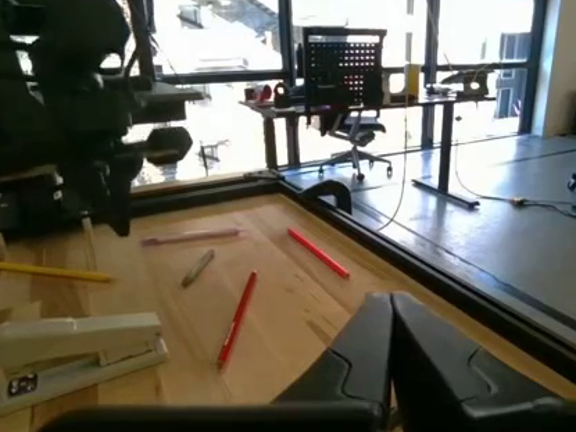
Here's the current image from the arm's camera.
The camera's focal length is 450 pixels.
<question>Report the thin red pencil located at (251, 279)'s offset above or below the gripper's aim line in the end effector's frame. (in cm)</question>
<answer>17.1 cm down</answer>
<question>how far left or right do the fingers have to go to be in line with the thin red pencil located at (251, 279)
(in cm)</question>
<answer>12.2 cm left</answer>
